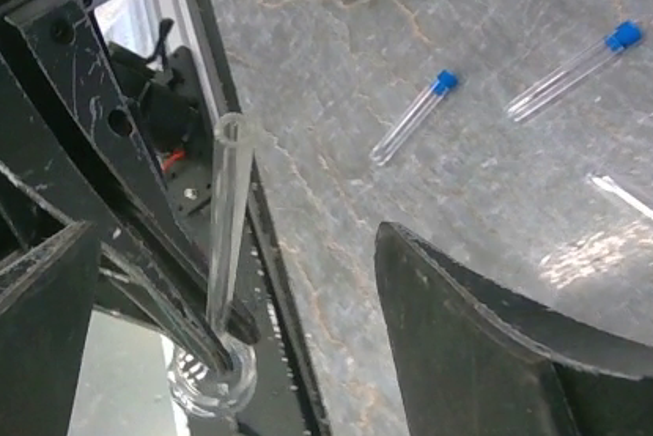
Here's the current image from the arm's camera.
**left or right: the blue cap located at [628, 33] position relative to gripper in the image?**
Right

**With a forward move of 8.4 cm, do the fingertips end up short of where they'd be level with the blue cap located at [628, 33]?**
Yes

